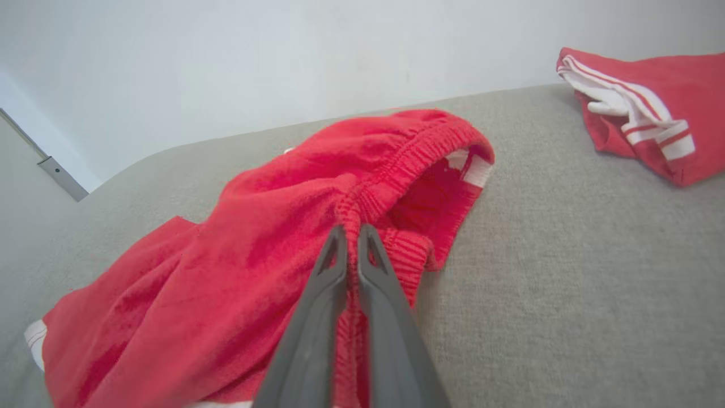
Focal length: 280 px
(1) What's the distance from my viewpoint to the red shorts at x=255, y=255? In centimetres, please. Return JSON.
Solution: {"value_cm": 13.7}
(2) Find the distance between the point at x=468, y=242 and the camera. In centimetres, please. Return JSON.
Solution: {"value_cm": 17.3}
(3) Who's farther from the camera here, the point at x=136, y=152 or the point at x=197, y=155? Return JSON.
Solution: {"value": "point at x=136, y=152"}
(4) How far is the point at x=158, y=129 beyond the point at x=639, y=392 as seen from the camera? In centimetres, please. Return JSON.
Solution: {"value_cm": 63.4}
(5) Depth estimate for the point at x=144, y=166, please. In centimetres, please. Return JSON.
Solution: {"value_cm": 49.2}
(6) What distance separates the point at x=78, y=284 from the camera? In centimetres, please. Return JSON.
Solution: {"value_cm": 25.9}
